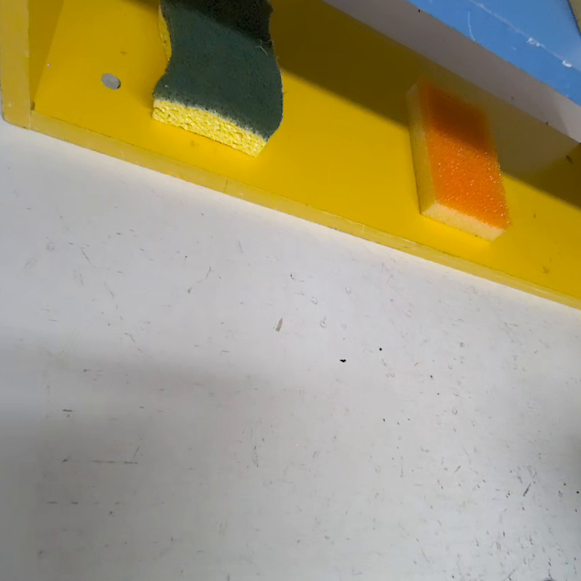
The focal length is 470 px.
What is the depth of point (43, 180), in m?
0.23
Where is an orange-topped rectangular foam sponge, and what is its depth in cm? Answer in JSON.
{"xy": [461, 194], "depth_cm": 33.4}
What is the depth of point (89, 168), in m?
0.24
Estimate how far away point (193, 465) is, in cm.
21.4
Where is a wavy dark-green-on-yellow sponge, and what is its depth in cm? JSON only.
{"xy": [218, 89], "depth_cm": 25.7}
